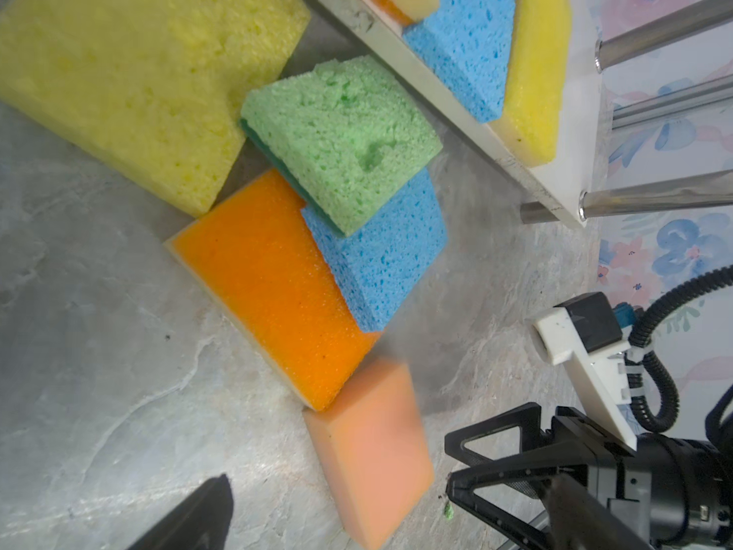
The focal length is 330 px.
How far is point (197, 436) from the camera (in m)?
0.168
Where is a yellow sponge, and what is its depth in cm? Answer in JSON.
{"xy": [135, 77], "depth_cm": 12.9}
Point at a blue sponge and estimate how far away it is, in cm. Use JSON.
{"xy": [378, 262], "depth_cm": 19.9}
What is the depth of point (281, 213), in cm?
16.9
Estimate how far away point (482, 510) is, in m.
0.198
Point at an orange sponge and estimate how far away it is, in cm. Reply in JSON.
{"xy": [250, 252], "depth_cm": 16.0}
